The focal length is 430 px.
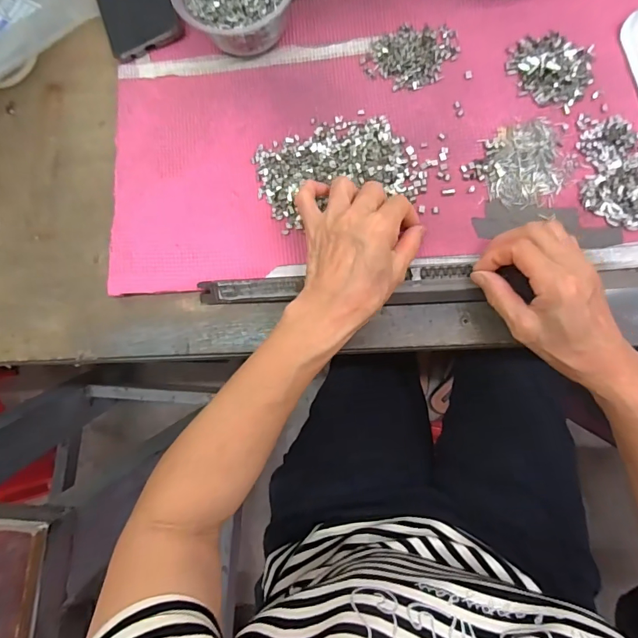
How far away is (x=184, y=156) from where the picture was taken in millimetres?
407

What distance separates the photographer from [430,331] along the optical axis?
14.90 inches

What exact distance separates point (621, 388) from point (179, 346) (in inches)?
14.03

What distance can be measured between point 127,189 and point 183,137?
7.4cm

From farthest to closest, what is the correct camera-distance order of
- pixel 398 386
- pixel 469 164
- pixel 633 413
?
pixel 398 386, pixel 469 164, pixel 633 413

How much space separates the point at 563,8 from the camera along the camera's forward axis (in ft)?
1.258

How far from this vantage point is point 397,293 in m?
0.367

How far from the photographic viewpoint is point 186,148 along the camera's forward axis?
1.341 ft

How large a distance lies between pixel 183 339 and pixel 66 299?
12.3 centimetres

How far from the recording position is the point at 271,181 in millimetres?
391

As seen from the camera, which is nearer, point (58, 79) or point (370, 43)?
point (370, 43)

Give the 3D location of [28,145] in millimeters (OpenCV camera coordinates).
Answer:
(-297, -178, 434)

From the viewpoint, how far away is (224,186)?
40.0 centimetres

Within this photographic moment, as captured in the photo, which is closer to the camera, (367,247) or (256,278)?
(367,247)

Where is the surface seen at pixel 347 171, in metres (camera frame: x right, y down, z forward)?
(0.026, -0.134, 0.377)

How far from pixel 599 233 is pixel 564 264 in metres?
0.098

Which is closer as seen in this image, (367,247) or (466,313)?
(367,247)

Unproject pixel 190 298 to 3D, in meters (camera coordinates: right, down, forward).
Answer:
(-0.122, -0.020, 0.406)

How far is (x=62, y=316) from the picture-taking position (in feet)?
1.354

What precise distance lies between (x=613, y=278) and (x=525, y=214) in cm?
9.2

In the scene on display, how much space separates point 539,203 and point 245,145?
0.276 metres

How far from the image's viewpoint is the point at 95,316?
0.407 meters

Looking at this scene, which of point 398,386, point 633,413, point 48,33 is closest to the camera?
point 633,413
